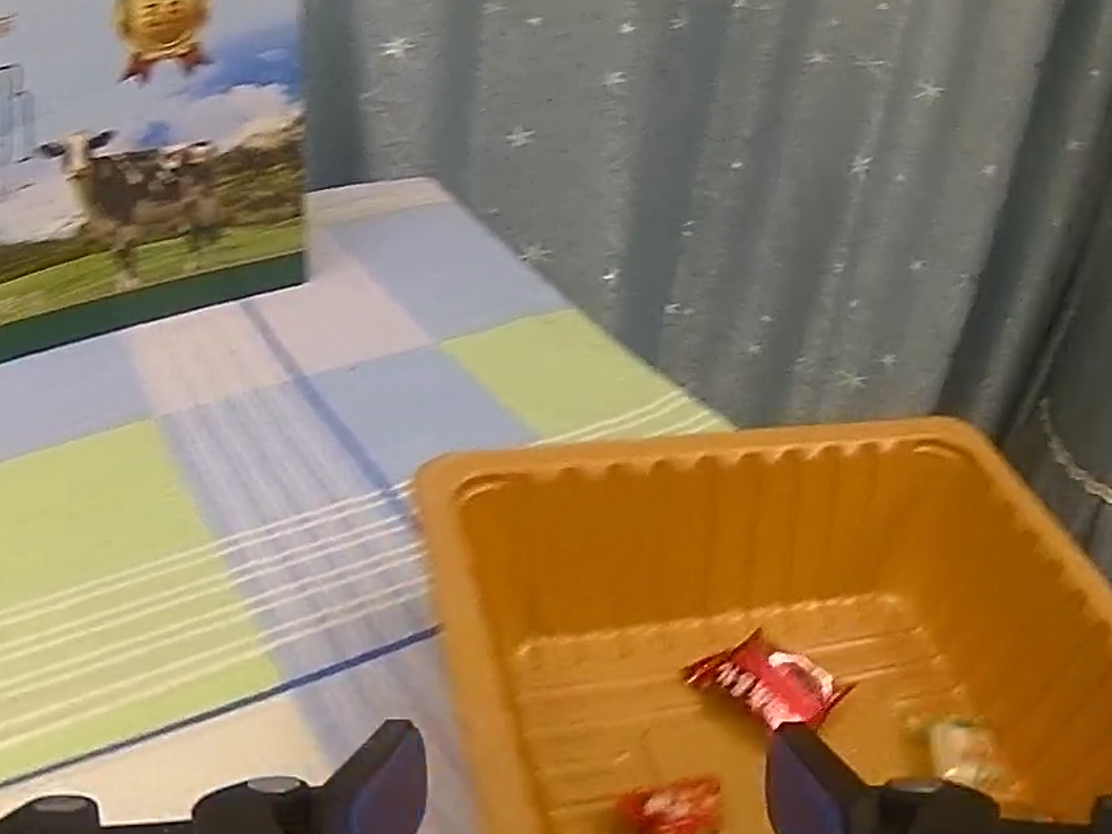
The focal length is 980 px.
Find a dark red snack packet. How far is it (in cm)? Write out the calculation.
Pixel: (765, 683)
Edge pixels: (716, 653), (826, 719)
Apparent span = sqrt((826 - 716)^2 + (719 - 653)^2) = 128 px
Real span ≈ 4.3 cm
Depth = focal length * real span / apparent span = 980 * 4.3 / 128 = 32.9 cm
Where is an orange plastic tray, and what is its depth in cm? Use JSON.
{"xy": [1086, 578], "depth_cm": 29.7}
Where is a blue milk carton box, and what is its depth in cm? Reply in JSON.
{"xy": [50, 146], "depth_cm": 39.4}
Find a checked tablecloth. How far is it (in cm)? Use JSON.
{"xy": [37, 565], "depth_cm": 33.4}
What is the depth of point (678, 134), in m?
0.917
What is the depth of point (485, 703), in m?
0.238
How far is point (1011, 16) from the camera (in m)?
0.878
